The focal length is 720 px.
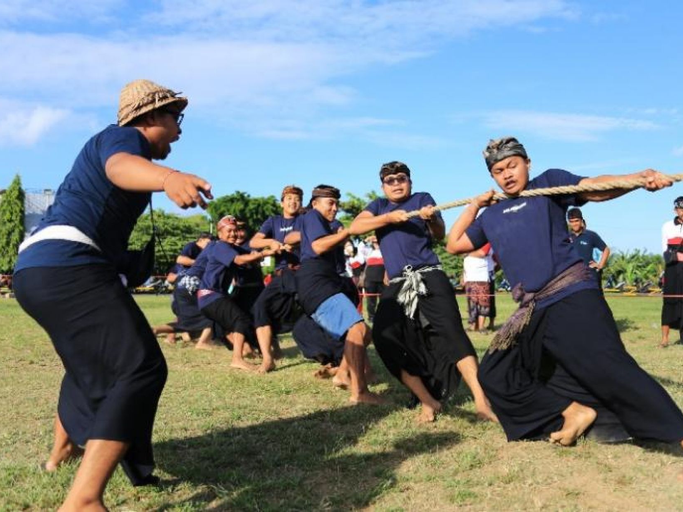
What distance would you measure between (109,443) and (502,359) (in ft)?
8.12

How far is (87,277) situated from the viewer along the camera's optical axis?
321 centimetres

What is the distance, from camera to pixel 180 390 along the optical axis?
22.6ft

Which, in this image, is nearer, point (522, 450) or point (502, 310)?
point (522, 450)

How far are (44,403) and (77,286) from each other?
11.6ft

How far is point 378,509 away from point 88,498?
1.31 m

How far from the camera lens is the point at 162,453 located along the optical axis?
4.49 meters

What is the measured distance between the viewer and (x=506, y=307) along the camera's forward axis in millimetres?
19861

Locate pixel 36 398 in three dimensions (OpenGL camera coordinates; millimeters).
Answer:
(-2707, -1261, -6495)

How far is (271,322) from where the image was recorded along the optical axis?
8.39m

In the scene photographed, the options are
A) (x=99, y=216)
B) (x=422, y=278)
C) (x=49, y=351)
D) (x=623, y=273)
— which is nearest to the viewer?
(x=99, y=216)

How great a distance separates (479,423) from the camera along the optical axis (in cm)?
515

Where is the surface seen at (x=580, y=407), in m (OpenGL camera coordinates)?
(1.43, -0.91, -4.30)

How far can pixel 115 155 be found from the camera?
3.06 metres

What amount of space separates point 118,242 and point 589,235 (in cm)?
874

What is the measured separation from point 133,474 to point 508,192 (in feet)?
8.78

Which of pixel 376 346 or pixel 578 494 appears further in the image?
pixel 376 346

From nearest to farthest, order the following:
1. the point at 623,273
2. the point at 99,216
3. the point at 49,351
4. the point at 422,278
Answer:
the point at 99,216 → the point at 422,278 → the point at 49,351 → the point at 623,273

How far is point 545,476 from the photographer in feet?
12.6

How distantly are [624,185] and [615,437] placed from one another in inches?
59.4

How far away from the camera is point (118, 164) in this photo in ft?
9.83

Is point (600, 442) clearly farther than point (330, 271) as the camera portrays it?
No

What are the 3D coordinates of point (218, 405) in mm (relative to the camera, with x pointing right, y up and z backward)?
(-1011, -1236, -5996)
